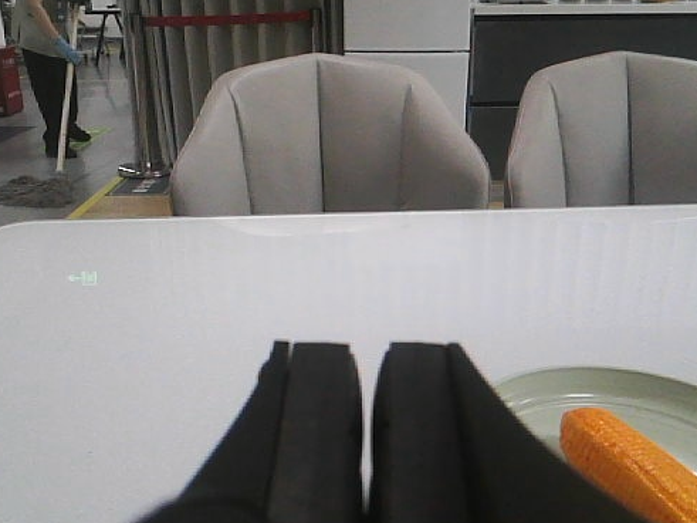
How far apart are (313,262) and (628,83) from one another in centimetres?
76.1

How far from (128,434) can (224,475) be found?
0.412 meters

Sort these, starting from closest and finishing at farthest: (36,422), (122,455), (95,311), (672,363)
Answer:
(122,455)
(36,422)
(672,363)
(95,311)

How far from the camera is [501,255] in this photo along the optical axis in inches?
29.21

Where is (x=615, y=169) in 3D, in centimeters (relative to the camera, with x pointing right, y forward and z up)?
(45.9, 118.3, 15.7)

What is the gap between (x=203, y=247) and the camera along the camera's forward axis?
773 mm

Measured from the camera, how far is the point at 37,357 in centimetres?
55.6

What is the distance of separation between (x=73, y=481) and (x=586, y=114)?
3.300 ft

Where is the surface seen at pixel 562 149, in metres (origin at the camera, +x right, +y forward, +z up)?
(0.360, 1.155, 0.187)

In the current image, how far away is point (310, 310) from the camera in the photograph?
2.052ft

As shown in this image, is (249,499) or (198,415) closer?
(249,499)

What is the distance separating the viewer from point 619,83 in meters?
1.188

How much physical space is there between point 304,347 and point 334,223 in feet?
2.430

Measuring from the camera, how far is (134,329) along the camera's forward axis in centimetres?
59.7

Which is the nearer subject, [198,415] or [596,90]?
[198,415]

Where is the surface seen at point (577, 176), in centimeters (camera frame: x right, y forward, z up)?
(38.7, 116.5, 14.3)

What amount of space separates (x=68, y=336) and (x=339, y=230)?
1.107 ft

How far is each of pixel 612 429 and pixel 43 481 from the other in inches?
12.76

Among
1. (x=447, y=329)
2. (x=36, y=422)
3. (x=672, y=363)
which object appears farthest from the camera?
(x=447, y=329)

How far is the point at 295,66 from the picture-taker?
116.3 cm

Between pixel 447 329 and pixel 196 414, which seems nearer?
pixel 196 414

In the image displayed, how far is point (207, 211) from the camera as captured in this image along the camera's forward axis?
1.036 meters

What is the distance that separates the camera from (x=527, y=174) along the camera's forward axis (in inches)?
43.09
